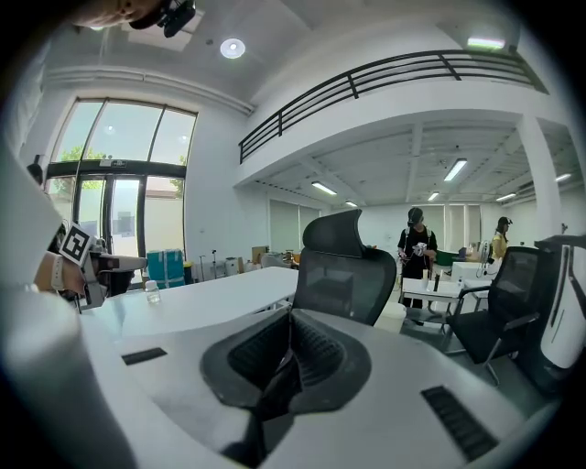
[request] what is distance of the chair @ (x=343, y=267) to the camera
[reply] 49.4cm
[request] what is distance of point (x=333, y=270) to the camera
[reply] 54.0cm
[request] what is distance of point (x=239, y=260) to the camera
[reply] 350.0cm
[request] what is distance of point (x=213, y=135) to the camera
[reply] 273.1cm
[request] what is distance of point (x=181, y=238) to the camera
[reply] 263.5cm
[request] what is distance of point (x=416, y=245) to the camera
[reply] 140.7cm
